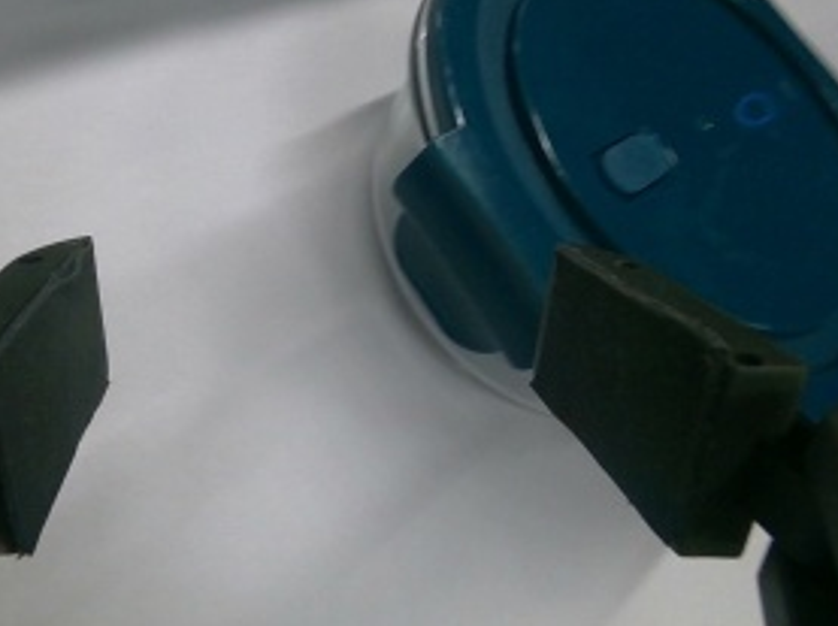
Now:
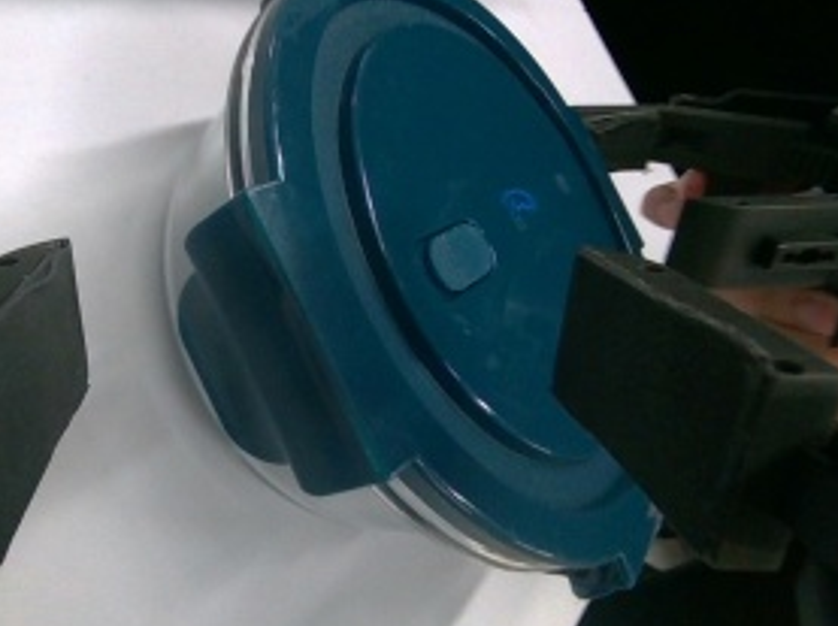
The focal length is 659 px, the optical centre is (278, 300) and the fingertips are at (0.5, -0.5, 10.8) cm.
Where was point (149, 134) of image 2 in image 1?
[346, 115]
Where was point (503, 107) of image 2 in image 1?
[677, 19]
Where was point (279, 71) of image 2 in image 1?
[447, 37]
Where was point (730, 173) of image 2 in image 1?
out of view
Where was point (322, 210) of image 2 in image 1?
[498, 143]
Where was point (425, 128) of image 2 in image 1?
[592, 57]
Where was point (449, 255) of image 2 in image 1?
[622, 163]
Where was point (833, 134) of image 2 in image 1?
out of view
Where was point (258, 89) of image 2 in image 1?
[432, 57]
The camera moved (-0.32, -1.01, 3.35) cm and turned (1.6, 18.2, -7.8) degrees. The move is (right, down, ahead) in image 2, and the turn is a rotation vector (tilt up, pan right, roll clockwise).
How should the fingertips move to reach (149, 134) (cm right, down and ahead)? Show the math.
Same point in image 1: (346, 115)
Lens distortion: small
With the camera's turn undone = (346, 115) rotated by (-1.6, -18.2, 7.8) degrees = (159, 129)
Shift in x = 159 - 149 = 10 px
Pixels from centre = 159 - 278 = -119 px
Depth = (focal length × move right - pixels from centre × move ahead) / shift = (659 × (-0.32) - (-119) × 3.35) / 10 = (-210.88 - (-398.65)) / 10 = 187.77 / 10 = 18.8 cm
Right of the camera = (x - centre x) × depth / focal length = (149 - 278) × 18.8 / 659 = -3.7 cm
Down from the camera = (y - centre y) × depth / focal length = (134 - 300) × 18.8 / 659 = -4.7 cm
From the fingertips = (right, down, depth) - fingertips = (-3.7, -4.7, 18.8) - (0.5, -0.5, 10.8) = (-4.2, -4.2, 8.0) cm
Would closing now pinch that exact spot? no
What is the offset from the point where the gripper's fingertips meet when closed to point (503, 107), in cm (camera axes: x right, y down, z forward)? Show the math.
Same point in image 1: (677, 19)
Lens distortion: small
With the camera's turn undone = (677, 19) rotated by (-1.6, -18.2, 7.8) degrees = (455, 111)
Shift in x = 455 - 503 = -48 px
Pixels from centre = 455 - 278 = 177 px
Depth = (focal length × move right - pixels from centre × move ahead) / shift = (659 × (-0.32) - 177 × 3.35) / (-48) = (-210.88 - 592.95) / (-48) = -803.83 / (-48) = 16.7 cm
Right of the camera = (x - centre x) × depth / focal length = (503 - 278) × 16.7 / 659 = 5.7 cm
Down from the camera = (y - centre y) × depth / focal length = (107 - 300) × 16.7 / 659 = -4.9 cm
From the fingertips = (right, down, depth) - fingertips = (5.7, -4.9, 16.7) - (0.5, -0.5, 10.8) = (5.2, -4.4, 5.9) cm
Would closing now pinch that exact spot? no
